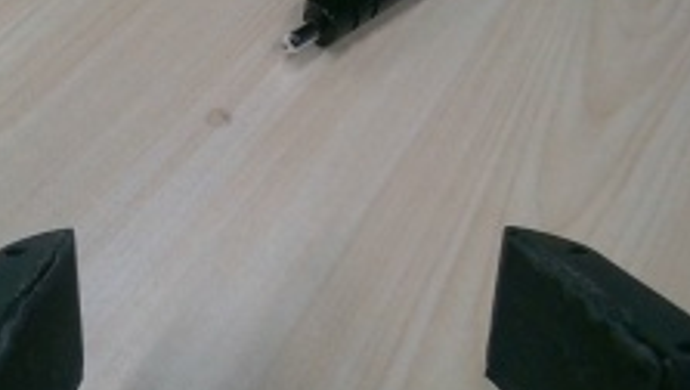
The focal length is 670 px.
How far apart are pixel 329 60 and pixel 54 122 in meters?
0.075

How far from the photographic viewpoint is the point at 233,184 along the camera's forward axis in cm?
15.7

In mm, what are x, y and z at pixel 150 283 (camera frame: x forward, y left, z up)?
(138, 41, -19)

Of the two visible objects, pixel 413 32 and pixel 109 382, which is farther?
pixel 413 32

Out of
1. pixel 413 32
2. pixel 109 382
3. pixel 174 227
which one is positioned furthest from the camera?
pixel 413 32

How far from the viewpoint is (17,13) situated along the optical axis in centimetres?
17.1

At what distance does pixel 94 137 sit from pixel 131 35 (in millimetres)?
35

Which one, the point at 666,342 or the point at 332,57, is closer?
the point at 666,342

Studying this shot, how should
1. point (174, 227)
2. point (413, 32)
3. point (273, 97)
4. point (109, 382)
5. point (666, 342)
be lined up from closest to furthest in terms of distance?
point (666, 342), point (109, 382), point (174, 227), point (273, 97), point (413, 32)

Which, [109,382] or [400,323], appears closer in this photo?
[109,382]

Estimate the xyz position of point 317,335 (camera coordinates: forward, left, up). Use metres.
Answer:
(0.141, 0.006, -0.030)

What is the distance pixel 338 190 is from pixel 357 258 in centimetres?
1.8

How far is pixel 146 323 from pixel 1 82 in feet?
0.246

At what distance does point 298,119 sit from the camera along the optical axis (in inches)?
6.78

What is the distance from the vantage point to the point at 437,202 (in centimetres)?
16.7

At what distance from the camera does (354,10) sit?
0.608 ft

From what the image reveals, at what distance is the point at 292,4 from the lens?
195mm

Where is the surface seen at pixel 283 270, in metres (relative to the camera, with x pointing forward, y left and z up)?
(0.147, 0.014, -0.017)

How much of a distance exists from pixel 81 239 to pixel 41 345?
0.069 metres

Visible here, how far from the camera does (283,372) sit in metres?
0.134

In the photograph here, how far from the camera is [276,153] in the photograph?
0.539ft

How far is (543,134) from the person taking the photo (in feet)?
0.614

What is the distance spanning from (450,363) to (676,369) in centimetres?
7.7
